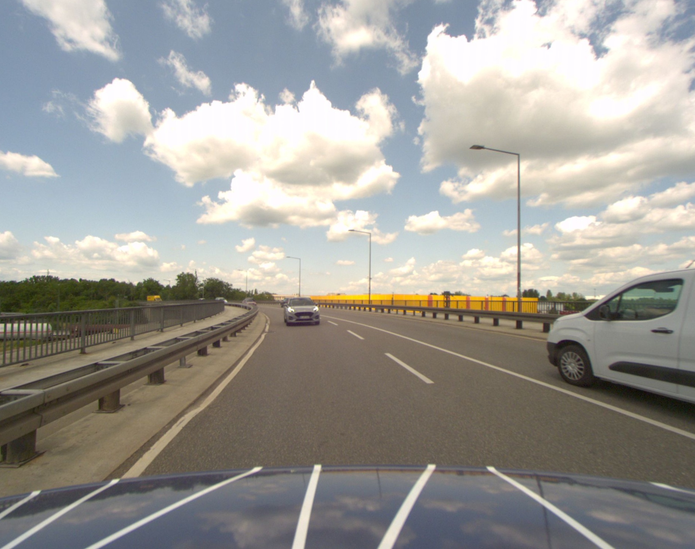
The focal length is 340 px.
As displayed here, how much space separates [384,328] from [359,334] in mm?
2276

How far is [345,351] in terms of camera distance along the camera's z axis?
396 inches

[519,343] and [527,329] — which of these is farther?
[527,329]

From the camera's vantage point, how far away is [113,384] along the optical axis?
350 cm

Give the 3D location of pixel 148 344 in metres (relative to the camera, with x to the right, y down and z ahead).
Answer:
(-6.13, 2.15, 9.73)

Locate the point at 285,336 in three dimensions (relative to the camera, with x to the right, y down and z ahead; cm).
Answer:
(-264, 262, 1393)

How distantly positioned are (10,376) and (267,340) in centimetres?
745

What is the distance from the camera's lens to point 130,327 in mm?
9465

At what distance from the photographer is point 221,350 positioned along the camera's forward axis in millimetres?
9415

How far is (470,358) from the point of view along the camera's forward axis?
28.6ft

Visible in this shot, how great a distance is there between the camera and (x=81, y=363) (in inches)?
269

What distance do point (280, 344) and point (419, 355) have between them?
197 inches

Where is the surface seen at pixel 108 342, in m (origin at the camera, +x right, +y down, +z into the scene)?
(-6.33, 1.80, 8.28)

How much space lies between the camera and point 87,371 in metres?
6.23

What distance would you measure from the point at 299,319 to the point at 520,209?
1233 centimetres

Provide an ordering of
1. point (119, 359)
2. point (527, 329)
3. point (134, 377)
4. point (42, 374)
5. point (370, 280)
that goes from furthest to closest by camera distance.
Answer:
point (370, 280)
point (527, 329)
point (119, 359)
point (42, 374)
point (134, 377)

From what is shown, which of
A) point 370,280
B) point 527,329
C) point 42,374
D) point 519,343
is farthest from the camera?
point 370,280

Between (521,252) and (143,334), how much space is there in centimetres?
1749

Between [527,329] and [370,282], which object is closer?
[527,329]

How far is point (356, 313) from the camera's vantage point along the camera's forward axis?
29.3 metres

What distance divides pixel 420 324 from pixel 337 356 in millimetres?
9624

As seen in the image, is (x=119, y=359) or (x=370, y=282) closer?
(x=119, y=359)

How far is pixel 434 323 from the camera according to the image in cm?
1787
